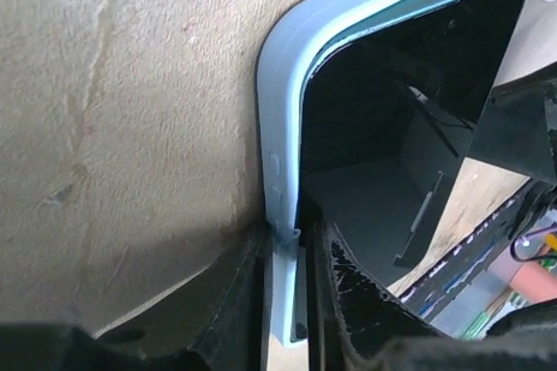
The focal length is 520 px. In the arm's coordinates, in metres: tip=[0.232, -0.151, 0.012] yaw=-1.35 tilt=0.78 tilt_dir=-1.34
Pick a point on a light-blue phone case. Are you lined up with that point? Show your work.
Light-blue phone case: at (280, 93)
Where the gripper would land, going straight down: (274, 216)
Offset right in the picture ≈ -0.003 m
Offset up in the picture ≈ 0.055 m
Picture right, in the arm's axes = (cos(yaw), sin(yaw)) = (cos(-1.35), sin(-1.35)) = (0.219, -0.976)
Picture up, in the arm's axes = (-sin(yaw), cos(yaw)) = (0.976, 0.219)
Move = offset right * picture right + offset up * picture up = -0.003 * (0.219, -0.976) + 0.055 * (0.976, 0.219) = (0.053, 0.015) m
New position = tip + move = (0.232, -0.151) + (0.053, 0.015) = (0.285, -0.136) m
Distance to move = sqrt(0.053^2 + 0.015^2) = 0.055 m
Lined up (within 0.02 m)? 0.055 >= 0.02, so no
